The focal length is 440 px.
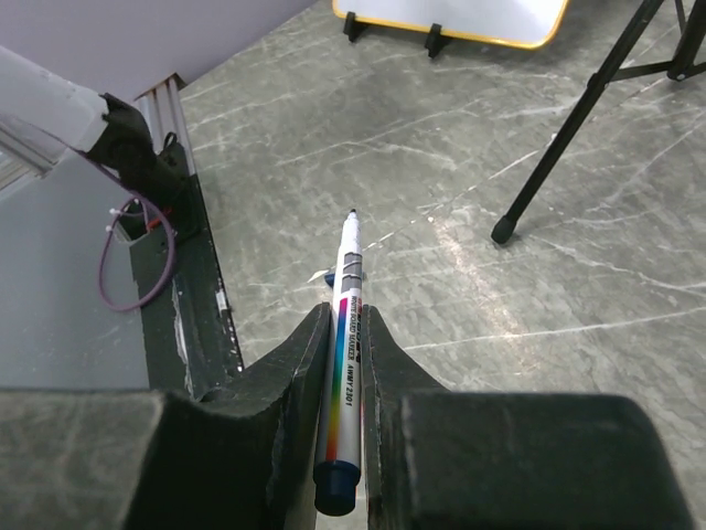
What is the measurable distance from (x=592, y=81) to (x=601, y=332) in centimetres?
20.6

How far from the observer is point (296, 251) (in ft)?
1.698

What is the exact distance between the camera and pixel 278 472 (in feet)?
0.215

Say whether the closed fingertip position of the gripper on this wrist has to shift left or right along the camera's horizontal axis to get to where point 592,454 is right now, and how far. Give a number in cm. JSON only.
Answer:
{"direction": "right", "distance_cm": 2.2}

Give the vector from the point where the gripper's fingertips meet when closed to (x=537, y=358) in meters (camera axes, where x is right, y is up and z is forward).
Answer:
(0.158, -0.064, 0.224)

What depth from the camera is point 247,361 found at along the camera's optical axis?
0.474 meters

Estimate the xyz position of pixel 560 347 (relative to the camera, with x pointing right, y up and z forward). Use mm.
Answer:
(172, -72, 371)

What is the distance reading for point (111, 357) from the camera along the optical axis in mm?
541

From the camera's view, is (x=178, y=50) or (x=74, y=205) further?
(x=178, y=50)

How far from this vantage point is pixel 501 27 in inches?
20.33

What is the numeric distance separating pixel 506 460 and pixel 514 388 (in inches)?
14.56

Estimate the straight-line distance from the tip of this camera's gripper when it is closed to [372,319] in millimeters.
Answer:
19

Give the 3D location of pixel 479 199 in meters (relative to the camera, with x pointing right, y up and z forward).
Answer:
(0.126, 0.068, 0.462)

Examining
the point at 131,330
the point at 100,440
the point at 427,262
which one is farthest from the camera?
the point at 131,330

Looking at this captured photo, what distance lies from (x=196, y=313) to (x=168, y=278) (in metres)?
0.077

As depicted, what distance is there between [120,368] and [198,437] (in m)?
0.570

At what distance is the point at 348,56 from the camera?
65.0 centimetres

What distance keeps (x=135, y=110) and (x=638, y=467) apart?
647 mm

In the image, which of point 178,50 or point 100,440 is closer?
point 100,440

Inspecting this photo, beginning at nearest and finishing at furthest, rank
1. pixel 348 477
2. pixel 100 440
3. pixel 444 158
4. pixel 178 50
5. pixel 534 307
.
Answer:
1. pixel 100 440
2. pixel 348 477
3. pixel 534 307
4. pixel 444 158
5. pixel 178 50

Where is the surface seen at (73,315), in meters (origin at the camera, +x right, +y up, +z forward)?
(-0.403, -0.073, 0.601)

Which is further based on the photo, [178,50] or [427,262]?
[178,50]

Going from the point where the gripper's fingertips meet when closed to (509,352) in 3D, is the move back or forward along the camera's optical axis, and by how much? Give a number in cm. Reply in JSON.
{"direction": "forward", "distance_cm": 23.4}

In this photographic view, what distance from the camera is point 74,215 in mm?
709

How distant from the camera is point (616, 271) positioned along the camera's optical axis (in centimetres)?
38.2

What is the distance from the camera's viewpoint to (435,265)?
446mm

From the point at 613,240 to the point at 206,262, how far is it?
462 millimetres
